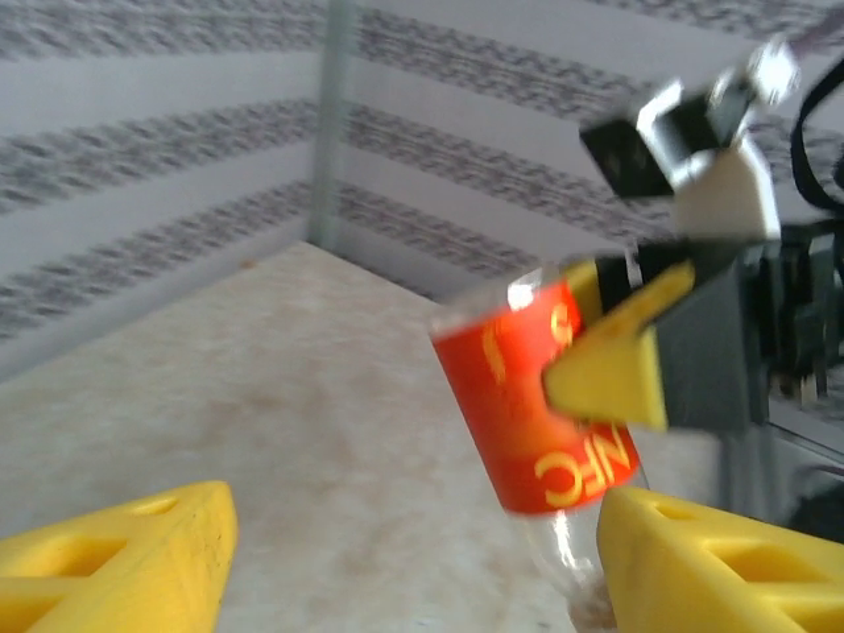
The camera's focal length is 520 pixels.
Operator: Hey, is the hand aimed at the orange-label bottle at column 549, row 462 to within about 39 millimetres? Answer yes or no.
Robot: No
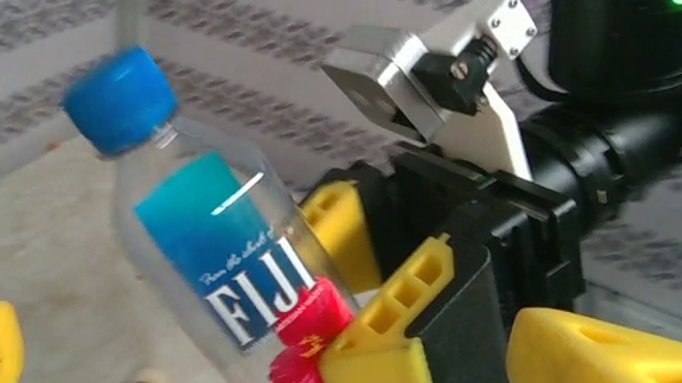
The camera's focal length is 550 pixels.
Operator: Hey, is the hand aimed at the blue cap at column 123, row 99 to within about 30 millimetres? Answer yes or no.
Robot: No
